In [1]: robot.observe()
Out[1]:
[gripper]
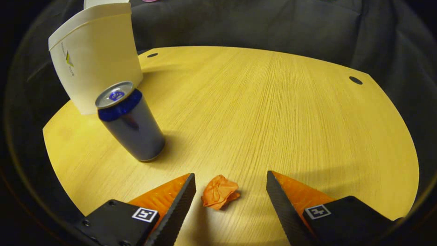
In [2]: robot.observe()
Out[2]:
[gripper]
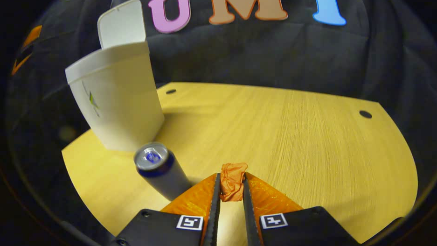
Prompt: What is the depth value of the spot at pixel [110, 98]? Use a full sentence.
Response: The image puts the spot at pixel [110, 98] at a depth of 24.5 centimetres.

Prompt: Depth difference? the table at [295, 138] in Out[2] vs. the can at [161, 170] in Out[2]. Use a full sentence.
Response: Behind the can at [161, 170] in Out[2], at a greater camera distance, sits the table at [295, 138] in Out[2], by 16.2 centimetres.

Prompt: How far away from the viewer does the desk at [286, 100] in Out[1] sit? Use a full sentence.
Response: Measured from the camera, the desk at [286, 100] in Out[1] is 28.8 centimetres away.

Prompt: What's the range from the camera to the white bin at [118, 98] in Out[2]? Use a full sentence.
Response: Seen from the camera, the white bin at [118, 98] in Out[2] lies at a depth of 25.7 centimetres.

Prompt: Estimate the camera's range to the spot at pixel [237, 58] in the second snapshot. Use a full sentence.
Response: The camera sees the spot at pixel [237, 58] in the second snapshot at a depth of 67.6 centimetres.

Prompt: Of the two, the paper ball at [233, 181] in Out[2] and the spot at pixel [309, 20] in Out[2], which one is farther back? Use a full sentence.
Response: Between the paper ball at [233, 181] in Out[2] and the spot at pixel [309, 20] in Out[2], the one lying at greater depth is the spot at pixel [309, 20] in Out[2].

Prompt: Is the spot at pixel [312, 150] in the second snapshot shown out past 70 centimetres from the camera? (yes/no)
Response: No

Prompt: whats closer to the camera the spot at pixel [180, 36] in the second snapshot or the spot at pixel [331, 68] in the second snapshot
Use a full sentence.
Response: When the spot at pixel [180, 36] in the second snapshot and the spot at pixel [331, 68] in the second snapshot are compared by distance to the camera, the closer is the spot at pixel [331, 68] in the second snapshot.

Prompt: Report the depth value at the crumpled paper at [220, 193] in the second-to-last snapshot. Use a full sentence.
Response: From where the picture was taken, the crumpled paper at [220, 193] in the second-to-last snapshot is about 14.8 centimetres away.

